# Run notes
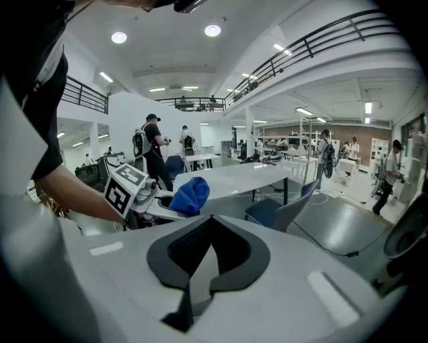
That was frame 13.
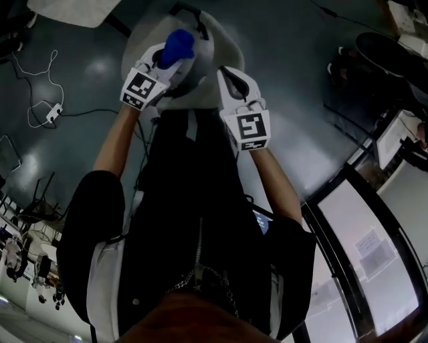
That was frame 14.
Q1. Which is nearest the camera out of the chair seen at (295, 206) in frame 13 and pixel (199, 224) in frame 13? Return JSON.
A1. {"result": "pixel (199, 224) in frame 13"}

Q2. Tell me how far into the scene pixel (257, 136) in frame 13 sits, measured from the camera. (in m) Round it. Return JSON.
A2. {"result_m": 3.43}

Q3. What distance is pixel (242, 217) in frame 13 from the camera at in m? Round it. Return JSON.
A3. {"result_m": 1.30}

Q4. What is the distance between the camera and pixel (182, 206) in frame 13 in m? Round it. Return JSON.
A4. {"result_m": 0.18}

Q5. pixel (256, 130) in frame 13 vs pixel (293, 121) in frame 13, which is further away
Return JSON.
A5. {"result": "pixel (256, 130) in frame 13"}

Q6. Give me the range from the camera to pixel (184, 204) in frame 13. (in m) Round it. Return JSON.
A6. {"result_m": 0.18}

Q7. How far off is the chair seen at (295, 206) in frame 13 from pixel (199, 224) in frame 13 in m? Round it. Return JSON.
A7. {"result_m": 0.61}

